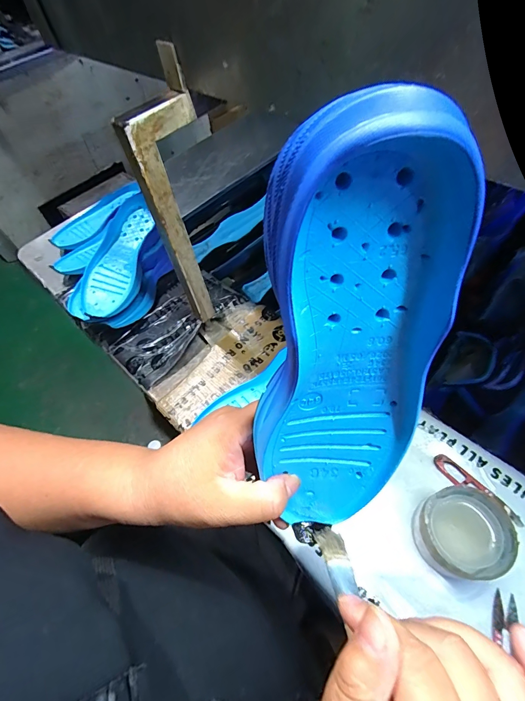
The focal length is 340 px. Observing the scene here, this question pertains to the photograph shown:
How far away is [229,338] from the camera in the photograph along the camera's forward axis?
574 millimetres

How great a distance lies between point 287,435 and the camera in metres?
0.209

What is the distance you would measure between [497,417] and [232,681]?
0.472 meters

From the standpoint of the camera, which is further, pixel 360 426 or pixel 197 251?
pixel 197 251

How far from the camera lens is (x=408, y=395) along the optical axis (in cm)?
18.6

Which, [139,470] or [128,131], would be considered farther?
[128,131]

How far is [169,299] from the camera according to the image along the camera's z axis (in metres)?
0.640

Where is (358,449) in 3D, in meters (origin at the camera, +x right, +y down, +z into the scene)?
(0.061, 0.063, 0.218)

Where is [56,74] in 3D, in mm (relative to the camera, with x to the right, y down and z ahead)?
(-743, -993, 1232)

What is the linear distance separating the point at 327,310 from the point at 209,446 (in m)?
0.120

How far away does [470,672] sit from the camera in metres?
0.138

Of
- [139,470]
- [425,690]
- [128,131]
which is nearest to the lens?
[425,690]

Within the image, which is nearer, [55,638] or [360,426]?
[55,638]

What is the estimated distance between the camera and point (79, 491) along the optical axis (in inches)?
9.15

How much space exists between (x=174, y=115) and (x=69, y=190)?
56.86 inches

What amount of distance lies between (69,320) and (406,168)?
6.076 feet

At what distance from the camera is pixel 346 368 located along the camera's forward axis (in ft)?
0.593

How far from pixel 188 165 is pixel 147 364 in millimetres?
637

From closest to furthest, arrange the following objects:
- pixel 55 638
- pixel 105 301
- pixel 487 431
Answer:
pixel 55 638 < pixel 487 431 < pixel 105 301

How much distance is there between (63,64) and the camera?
1220 mm

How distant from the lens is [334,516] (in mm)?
239

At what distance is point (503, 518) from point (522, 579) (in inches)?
2.99

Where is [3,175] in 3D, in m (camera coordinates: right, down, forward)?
(-1.021, -0.691, 1.351)
